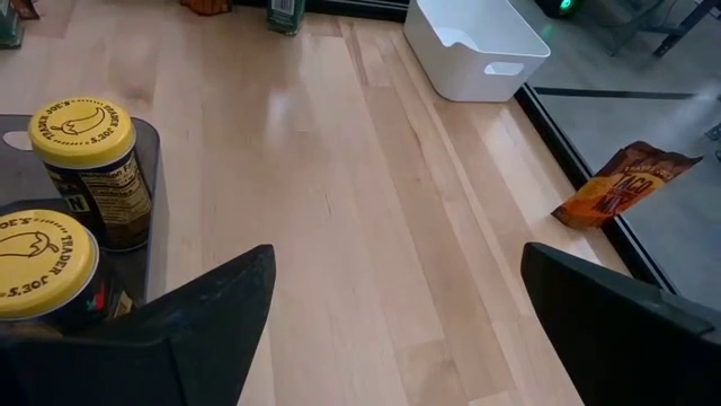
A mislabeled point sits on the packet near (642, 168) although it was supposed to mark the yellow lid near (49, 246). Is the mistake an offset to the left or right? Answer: right
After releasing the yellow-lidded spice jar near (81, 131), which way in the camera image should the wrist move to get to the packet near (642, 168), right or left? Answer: right
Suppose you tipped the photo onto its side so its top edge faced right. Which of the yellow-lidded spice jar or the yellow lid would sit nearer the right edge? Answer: the yellow-lidded spice jar
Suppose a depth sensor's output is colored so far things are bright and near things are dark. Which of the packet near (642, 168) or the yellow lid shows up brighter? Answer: the packet
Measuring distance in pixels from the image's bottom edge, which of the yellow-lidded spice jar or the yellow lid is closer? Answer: the yellow lid
